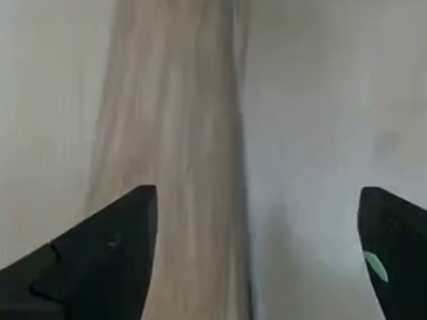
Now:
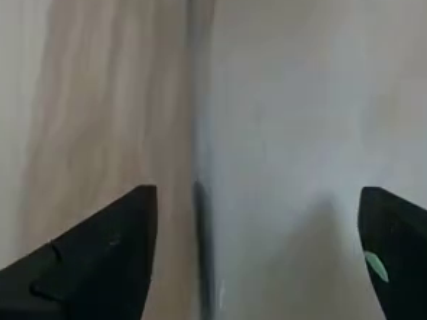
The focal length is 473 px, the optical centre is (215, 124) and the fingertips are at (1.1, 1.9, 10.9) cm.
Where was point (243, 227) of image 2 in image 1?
[273, 238]
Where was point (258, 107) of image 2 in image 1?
[284, 135]
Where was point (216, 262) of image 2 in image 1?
[250, 268]
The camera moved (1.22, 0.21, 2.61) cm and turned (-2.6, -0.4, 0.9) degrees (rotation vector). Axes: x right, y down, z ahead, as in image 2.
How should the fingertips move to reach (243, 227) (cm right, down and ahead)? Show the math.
In image 1: (273, 238)
Lens distortion: small
With the camera's turn undone = (273, 238) rotated by (2.6, 0.4, -0.9) degrees = (277, 215)
Shift in x = 277 - 243 = 34 px
Pixels from centre = 277 - 215 = 62 px
Depth = (focal length · move right - pixels from centre · move ahead) / shift = (473 · 1.22 - 62 · 2.61) / 34 = (577.06 - 161.82) / 34 = 415.24 / 34 = 12.2 cm
Right of the camera = (x - centre x) · depth / focal length = (243 - 215) · 12.2 / 473 = 0.7 cm
Down from the camera = (y - centre y) · depth / focal length = (227 - 124) · 12.2 / 473 = 2.7 cm
From the fingertips = (right, down, depth) - fingertips = (0.7, 2.7, 12.2) - (1.1, 1.9, 10.9) = (-0.4, 0.8, 1.3) cm
Between the fingers? maybe
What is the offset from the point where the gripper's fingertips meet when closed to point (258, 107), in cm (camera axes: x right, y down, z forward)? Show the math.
In image 1: (284, 135)
Lens distortion: small
With the camera's turn undone = (284, 135) rotated by (2.6, 0.4, -0.9) degrees = (287, 112)
Shift in x = 287 - 258 = 29 px
Pixels from centre = 287 - 215 = 72 px
Depth = (focal length · move right - pixels from centre · move ahead) / shift = (473 · 1.22 - 72 · 2.61) / 29 = (577.06 - 187.92) / 29 = 389.14 / 29 = 13.4 cm
Right of the camera = (x - centre x) · depth / focal length = (258 - 215) · 13.4 / 473 = 1.2 cm
Down from the camera = (y - centre y) · depth / focal length = (107 - 124) · 13.4 / 473 = -0.5 cm
From the fingertips = (right, down, depth) - fingertips = (1.2, -0.5, 13.4) - (1.1, 1.9, 10.9) = (0.1, -2.4, 2.5) cm
Between the fingers? no
